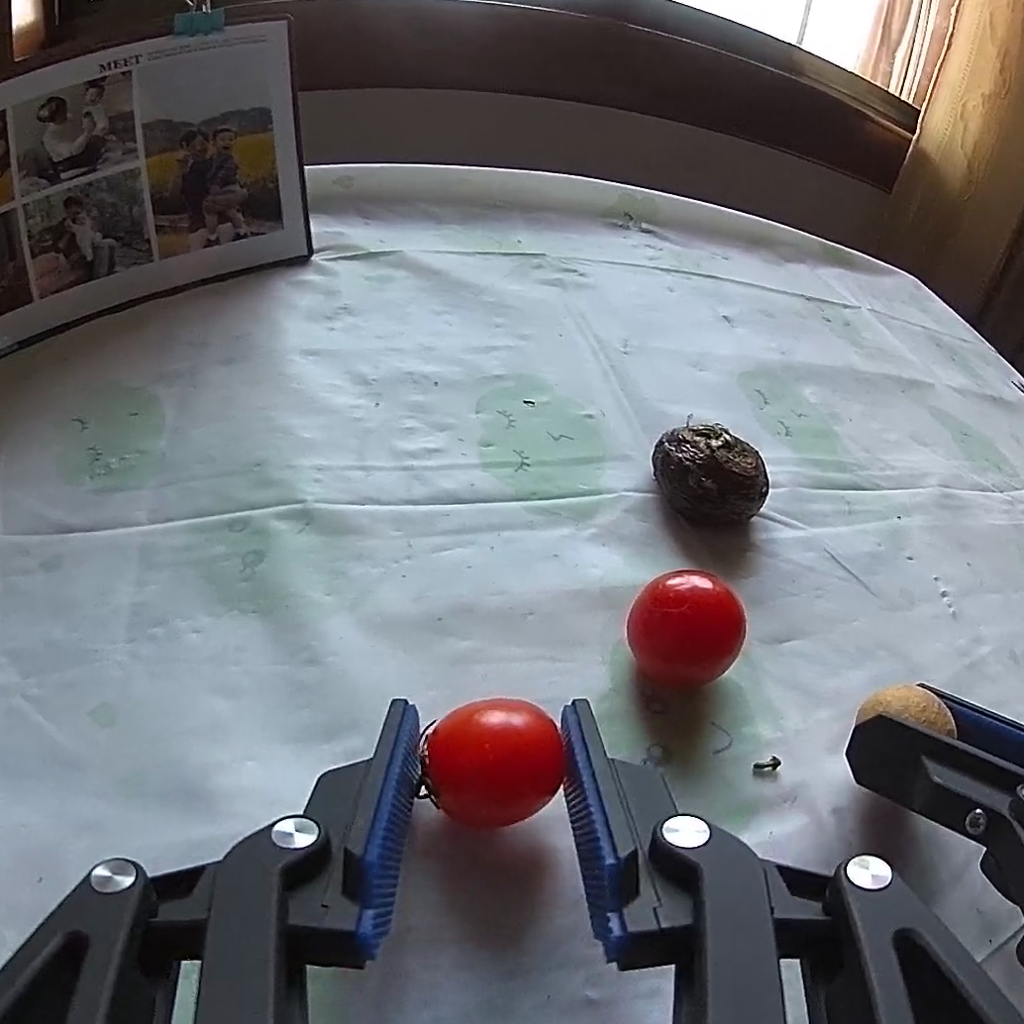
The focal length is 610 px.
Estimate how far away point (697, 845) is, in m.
0.072
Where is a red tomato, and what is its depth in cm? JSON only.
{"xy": [686, 617], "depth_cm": 13.7}
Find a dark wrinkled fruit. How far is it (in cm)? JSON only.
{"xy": [708, 469], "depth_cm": 17.6}
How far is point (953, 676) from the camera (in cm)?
15.7
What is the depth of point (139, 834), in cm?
10.7
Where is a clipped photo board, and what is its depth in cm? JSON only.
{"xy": [70, 192], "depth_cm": 19.8}
